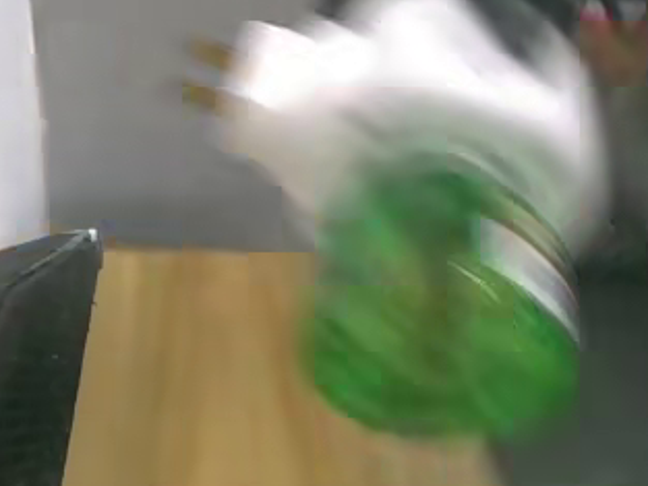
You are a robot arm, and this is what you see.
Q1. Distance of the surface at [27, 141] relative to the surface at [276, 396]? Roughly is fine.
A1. About 12 in apart.

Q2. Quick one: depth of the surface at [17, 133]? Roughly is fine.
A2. Looks like 23 in.

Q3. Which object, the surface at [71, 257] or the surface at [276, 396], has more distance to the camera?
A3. the surface at [276, 396]

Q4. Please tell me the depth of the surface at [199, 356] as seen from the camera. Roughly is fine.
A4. Looks like 19 in.

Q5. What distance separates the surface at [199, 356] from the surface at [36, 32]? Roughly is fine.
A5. I get 12 in.

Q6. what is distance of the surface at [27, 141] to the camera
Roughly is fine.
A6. It's about 24 in away.

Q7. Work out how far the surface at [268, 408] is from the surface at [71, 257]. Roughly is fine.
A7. Around 14 in, point to point.

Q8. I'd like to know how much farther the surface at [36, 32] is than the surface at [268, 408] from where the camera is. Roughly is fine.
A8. I'd say 7 in.

